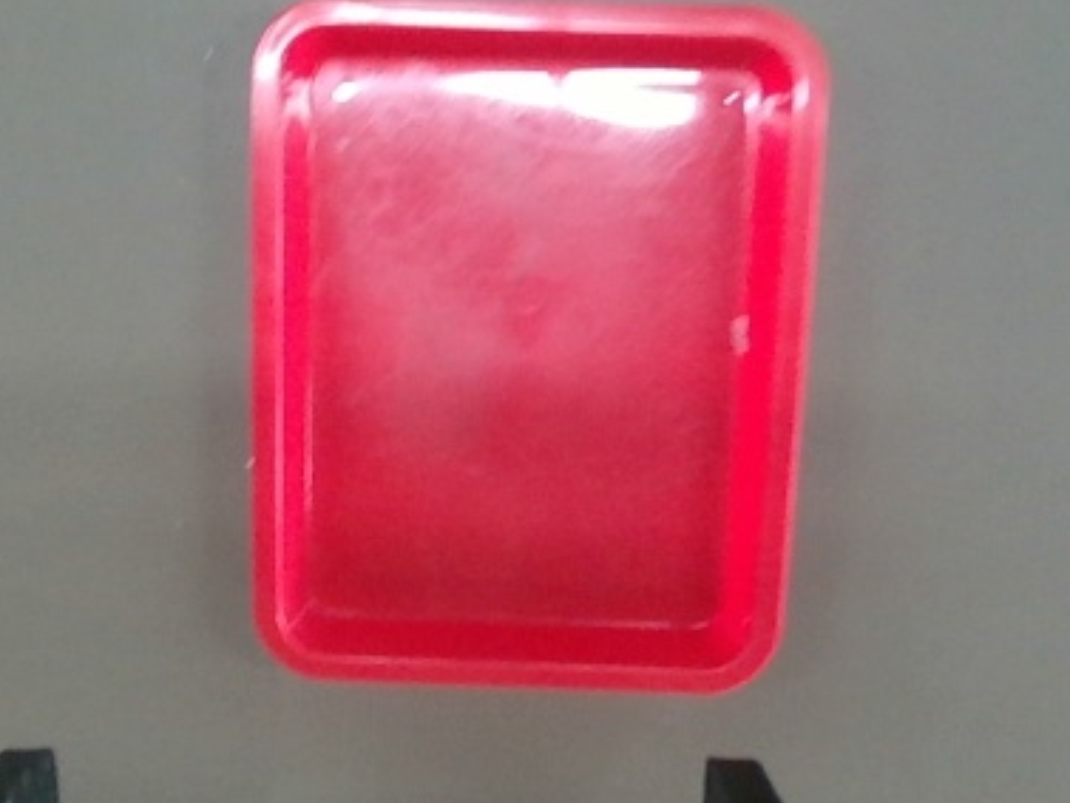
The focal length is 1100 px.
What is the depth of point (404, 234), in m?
0.55
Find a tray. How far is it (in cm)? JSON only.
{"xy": [535, 214], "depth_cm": 55.0}
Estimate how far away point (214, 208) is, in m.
0.55
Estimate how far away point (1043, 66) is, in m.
0.53
